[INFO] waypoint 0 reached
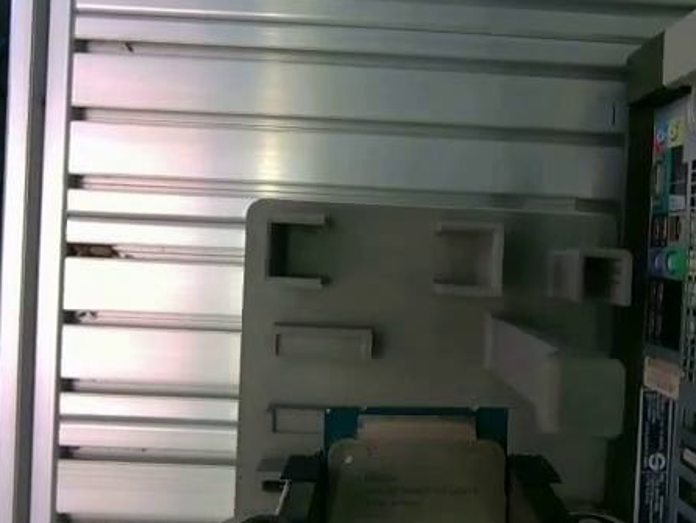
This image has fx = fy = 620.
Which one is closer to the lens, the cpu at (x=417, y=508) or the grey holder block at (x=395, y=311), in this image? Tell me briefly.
The cpu is nearer.
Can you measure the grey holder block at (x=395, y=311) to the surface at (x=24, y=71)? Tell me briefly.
25.6 centimetres or so.
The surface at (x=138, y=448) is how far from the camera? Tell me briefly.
37.1 centimetres from the camera.
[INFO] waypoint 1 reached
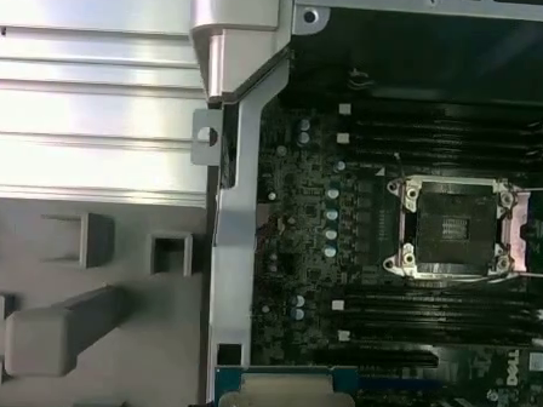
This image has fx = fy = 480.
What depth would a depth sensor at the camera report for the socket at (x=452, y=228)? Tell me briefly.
The socket at (x=452, y=228) sits about 35.1 centimetres away.
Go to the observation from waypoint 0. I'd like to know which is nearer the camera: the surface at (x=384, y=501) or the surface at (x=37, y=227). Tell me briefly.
The surface at (x=384, y=501) is nearer the lens.
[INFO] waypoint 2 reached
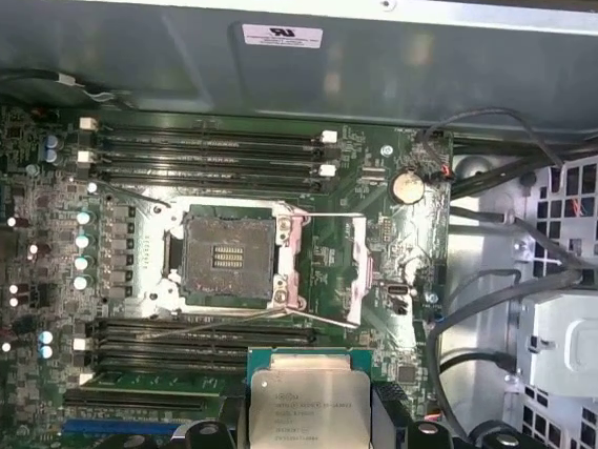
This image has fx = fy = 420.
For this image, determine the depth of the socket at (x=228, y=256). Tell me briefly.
It's 26.7 centimetres away.
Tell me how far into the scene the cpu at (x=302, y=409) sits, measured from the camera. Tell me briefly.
I'd say 14.1 centimetres.
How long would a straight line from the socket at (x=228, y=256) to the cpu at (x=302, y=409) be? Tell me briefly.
14.1 centimetres or so.
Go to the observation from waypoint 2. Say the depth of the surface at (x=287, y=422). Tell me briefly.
14.1 centimetres.
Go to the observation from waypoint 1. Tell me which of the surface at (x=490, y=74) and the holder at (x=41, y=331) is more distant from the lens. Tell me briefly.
The surface at (x=490, y=74) is more distant.
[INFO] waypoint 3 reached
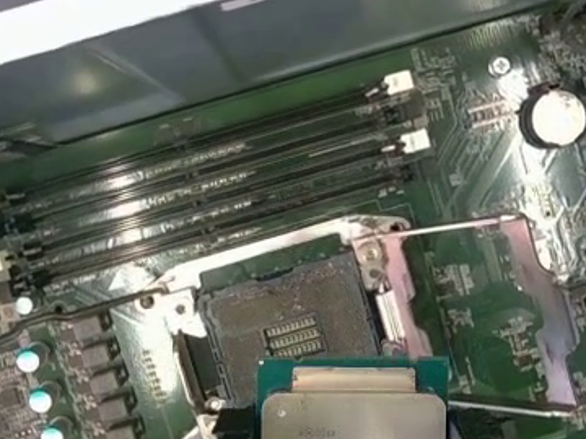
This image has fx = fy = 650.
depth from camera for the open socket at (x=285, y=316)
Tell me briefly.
Approximately 23.5 centimetres.
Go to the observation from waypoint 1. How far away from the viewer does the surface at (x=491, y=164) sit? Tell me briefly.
Estimated at 35.7 centimetres.
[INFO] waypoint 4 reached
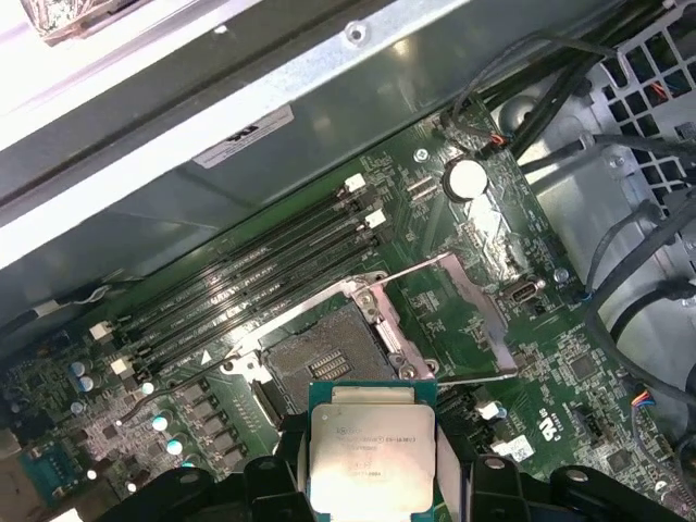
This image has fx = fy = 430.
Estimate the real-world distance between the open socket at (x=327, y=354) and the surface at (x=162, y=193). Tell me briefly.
Looks like 13.3 centimetres.
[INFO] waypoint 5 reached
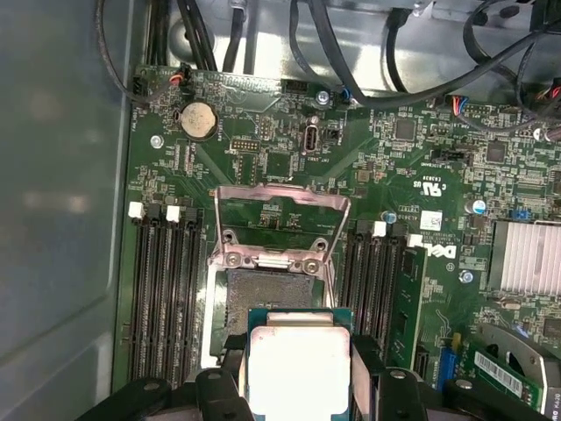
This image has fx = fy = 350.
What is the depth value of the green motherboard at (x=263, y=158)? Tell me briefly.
About 21.0 centimetres.
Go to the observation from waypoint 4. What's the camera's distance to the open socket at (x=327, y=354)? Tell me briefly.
23.4 centimetres from the camera.
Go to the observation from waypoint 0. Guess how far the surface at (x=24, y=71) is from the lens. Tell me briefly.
Looks like 36.1 centimetres.
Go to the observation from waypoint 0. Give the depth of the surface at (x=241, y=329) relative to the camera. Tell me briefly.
Estimated at 36.5 centimetres.
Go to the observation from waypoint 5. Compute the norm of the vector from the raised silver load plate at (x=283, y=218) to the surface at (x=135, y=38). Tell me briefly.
It's about 13.9 centimetres.
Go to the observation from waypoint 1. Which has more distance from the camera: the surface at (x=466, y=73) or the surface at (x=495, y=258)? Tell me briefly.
The surface at (x=495, y=258), by depth.
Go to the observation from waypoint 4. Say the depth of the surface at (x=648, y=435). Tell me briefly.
The depth is 24.6 centimetres.
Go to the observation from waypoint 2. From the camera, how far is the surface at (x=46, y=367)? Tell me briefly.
About 26.3 centimetres.
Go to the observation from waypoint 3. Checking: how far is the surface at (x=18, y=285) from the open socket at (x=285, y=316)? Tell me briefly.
It's about 9.3 centimetres.
